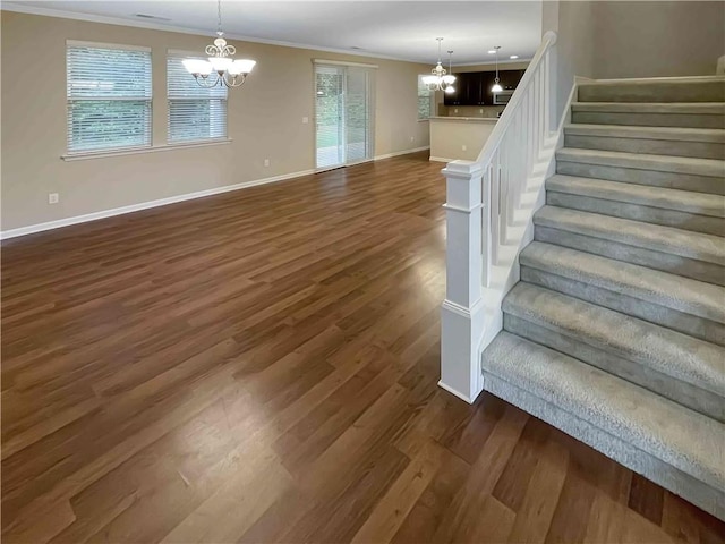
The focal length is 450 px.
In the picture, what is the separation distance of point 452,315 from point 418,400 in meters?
0.46

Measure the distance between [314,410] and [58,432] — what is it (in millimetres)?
1156

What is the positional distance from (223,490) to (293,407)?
0.55 m

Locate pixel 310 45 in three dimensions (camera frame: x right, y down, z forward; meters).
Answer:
(-0.94, -4.10, 8.20)

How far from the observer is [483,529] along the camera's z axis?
156cm

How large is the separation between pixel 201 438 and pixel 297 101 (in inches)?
297

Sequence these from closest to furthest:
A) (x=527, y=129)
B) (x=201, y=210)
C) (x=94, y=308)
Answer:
(x=527, y=129)
(x=94, y=308)
(x=201, y=210)

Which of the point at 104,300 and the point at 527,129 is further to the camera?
the point at 104,300

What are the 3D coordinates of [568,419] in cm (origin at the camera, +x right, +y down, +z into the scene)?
(90, 64, 197)

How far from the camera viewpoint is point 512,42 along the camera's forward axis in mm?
8031

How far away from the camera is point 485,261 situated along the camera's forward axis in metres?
2.34

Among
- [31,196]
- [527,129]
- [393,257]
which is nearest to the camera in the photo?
[527,129]

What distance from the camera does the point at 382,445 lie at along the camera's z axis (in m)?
1.95

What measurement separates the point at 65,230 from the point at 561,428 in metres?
5.64

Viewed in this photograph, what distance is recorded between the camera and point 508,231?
2.62m

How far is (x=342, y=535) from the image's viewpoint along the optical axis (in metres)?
1.55

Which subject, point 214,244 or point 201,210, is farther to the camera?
point 201,210

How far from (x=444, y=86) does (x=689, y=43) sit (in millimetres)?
7983

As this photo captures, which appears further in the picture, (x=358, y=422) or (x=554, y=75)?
(x=554, y=75)

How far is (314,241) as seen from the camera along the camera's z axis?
4.80 metres

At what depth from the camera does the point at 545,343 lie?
89.1 inches

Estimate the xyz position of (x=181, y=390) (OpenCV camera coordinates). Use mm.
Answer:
(-939, 615, 2346)

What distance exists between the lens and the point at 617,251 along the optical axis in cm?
238
